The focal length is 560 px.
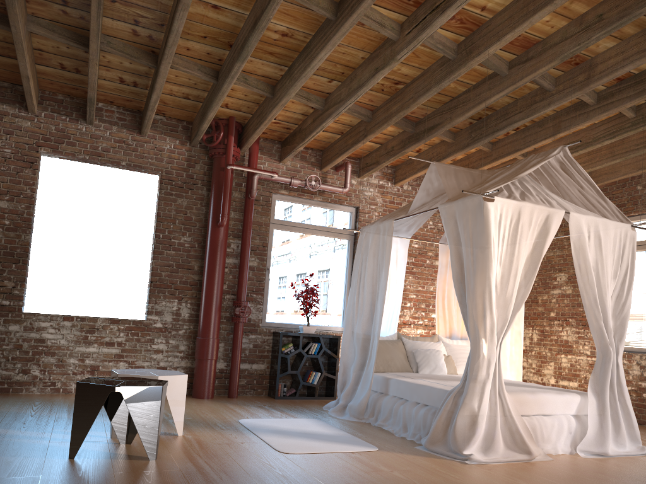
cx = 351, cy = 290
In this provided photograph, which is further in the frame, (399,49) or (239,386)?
(239,386)

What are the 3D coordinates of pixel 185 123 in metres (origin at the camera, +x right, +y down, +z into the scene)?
(-2.06, -2.07, 6.91)

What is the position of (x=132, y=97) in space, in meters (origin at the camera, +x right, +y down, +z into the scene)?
(-2.48, -2.18, 6.32)

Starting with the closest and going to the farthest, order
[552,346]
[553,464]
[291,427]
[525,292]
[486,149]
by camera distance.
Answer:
[553,464], [525,292], [291,427], [486,149], [552,346]

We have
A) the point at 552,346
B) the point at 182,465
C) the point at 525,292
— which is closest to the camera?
the point at 182,465

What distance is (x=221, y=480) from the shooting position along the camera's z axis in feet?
10.8

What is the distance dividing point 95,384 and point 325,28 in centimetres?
331

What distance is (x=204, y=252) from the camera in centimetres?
695

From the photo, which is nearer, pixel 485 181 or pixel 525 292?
pixel 525 292

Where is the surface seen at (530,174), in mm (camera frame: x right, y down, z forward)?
(1766, -1138, 5491)

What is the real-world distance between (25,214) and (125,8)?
8.93 feet

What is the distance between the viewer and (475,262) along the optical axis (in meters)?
4.53

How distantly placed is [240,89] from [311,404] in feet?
12.2

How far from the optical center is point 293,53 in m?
5.23

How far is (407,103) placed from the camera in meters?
5.67

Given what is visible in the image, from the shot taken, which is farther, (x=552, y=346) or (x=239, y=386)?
(x=552, y=346)

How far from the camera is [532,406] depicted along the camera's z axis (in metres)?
4.79

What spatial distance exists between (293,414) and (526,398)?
7.92 ft

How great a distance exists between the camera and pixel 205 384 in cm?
660

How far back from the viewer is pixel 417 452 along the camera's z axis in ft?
14.6

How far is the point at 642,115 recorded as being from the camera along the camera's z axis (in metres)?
5.88

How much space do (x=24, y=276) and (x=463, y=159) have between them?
561cm

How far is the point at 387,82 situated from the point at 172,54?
82.8 inches
